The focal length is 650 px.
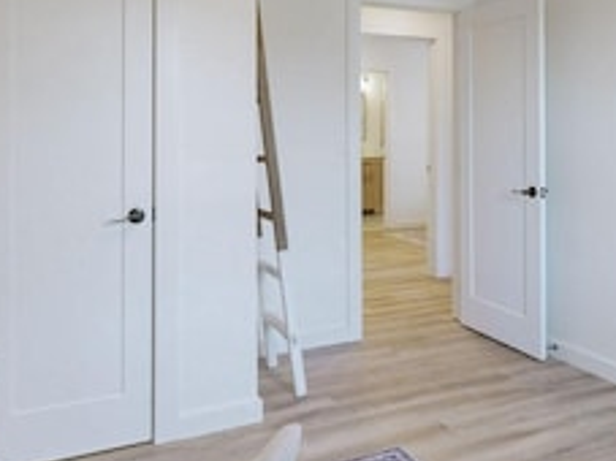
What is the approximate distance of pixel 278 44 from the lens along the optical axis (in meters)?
3.66

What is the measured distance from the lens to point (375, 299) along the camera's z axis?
5008 millimetres

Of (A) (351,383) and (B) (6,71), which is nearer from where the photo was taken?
(B) (6,71)

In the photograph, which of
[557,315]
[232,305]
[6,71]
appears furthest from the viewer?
[557,315]

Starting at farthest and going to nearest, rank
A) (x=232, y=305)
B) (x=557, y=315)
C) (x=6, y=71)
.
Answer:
(x=557, y=315), (x=232, y=305), (x=6, y=71)

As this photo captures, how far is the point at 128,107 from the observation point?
2612 mm

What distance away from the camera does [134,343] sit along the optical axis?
9.08 ft

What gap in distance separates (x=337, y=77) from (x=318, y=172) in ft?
1.91

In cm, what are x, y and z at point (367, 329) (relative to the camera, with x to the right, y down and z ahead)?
(40, 60, 431)

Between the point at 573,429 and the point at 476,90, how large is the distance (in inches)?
78.7

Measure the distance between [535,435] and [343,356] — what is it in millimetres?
1265

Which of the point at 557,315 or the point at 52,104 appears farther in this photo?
the point at 557,315

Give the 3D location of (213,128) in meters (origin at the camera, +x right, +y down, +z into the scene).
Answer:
(-0.40, -0.45, 2.79)

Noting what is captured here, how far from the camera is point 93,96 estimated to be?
2560 mm

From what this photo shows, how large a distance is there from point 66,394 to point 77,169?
0.87 metres

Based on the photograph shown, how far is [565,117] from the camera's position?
3.46 meters

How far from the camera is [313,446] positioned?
279 cm

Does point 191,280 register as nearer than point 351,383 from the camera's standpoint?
Yes

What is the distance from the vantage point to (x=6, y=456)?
2.64 meters

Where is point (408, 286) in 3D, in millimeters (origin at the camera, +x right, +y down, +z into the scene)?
(836, 413, 5364)

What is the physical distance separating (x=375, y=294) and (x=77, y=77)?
3.18 metres

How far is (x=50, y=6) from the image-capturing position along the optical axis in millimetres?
2452

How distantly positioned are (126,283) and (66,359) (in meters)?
0.35
